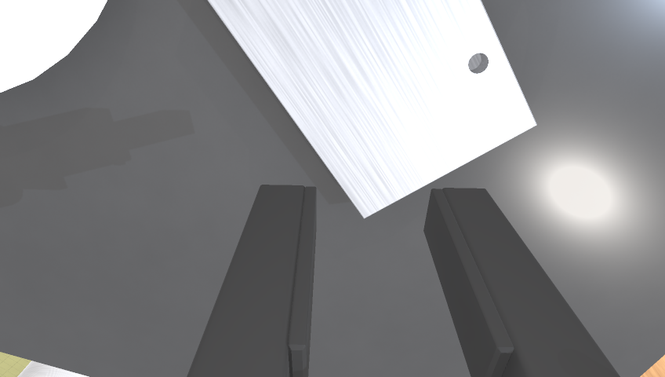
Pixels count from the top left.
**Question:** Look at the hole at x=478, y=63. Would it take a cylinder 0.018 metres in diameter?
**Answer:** no

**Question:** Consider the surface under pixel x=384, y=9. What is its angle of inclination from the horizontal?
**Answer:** 0 degrees

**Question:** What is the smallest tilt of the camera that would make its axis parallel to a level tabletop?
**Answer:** 64 degrees

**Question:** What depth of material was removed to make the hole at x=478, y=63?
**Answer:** 0.010 metres

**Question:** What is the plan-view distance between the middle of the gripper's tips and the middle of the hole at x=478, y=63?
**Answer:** 0.053 metres

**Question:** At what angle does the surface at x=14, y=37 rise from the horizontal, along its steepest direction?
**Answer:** 20 degrees

